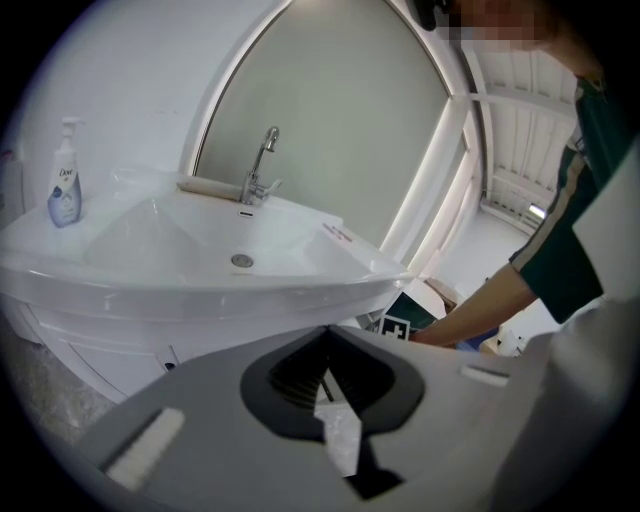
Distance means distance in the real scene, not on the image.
distance the spot at pixel column 317, row 263 to the spot at pixel column 408, row 161 = 1199 mm
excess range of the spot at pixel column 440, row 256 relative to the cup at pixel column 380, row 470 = not in view
the spot at pixel column 346, row 131 z distance from camera = 685 mm
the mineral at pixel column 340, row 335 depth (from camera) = not in frame
can see the white sink = yes
